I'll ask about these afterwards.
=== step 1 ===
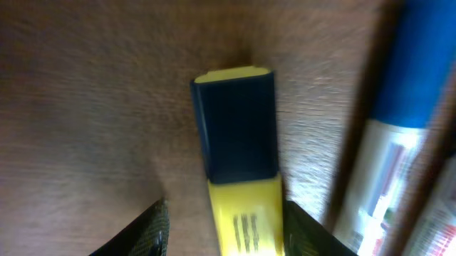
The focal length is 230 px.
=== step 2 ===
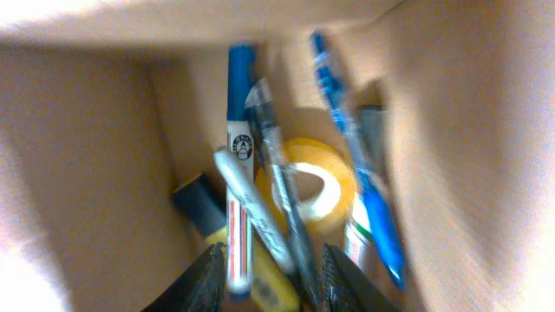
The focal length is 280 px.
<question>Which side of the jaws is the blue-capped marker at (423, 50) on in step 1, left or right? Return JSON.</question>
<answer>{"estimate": "right"}</answer>
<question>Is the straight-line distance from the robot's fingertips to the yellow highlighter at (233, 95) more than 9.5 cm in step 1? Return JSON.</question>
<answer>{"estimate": false}</answer>
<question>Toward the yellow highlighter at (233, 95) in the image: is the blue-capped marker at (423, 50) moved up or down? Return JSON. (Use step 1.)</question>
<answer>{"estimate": "down"}</answer>
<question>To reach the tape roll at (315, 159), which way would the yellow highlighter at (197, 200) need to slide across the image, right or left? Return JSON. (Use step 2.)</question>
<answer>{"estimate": "right"}</answer>
